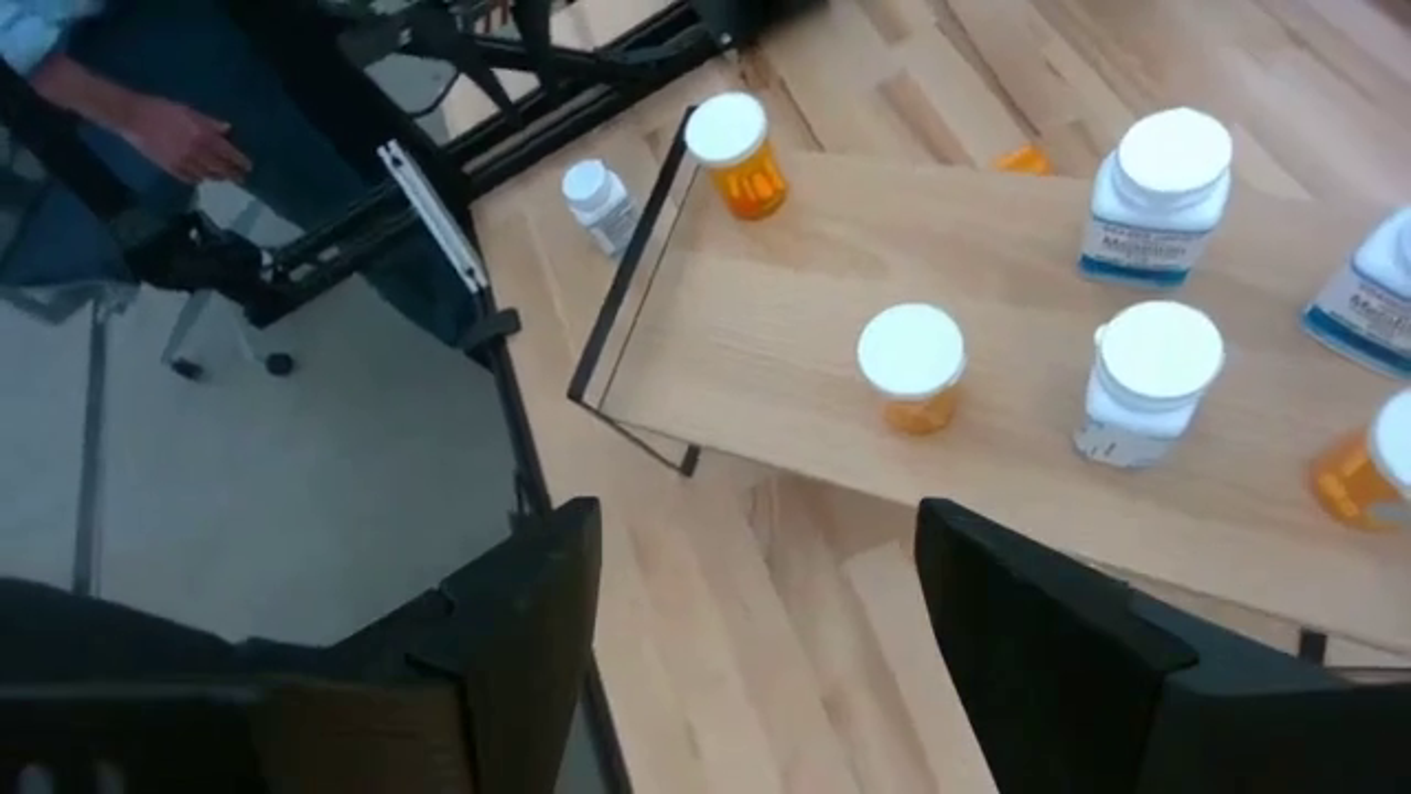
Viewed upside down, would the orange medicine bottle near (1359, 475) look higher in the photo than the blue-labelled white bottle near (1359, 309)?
yes

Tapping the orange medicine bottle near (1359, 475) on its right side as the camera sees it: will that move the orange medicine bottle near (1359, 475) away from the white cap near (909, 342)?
no

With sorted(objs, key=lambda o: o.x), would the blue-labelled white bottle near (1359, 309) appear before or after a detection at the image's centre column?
after

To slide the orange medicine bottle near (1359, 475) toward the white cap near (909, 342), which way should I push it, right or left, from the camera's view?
left

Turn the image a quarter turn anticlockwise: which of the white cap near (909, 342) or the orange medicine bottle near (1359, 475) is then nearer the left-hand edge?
the white cap

